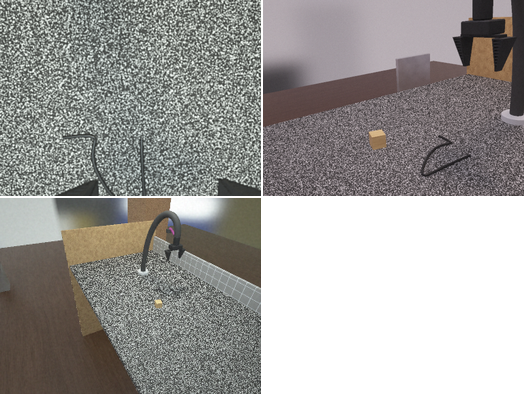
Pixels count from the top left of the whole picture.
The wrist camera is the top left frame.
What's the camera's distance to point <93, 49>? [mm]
About 373 mm.
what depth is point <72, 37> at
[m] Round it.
0.37 m, roughly.
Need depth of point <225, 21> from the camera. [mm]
Maybe 364 mm.
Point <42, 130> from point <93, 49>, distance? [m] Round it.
It's about 0.15 m.
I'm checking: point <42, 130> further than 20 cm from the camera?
yes
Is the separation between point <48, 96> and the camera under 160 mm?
no
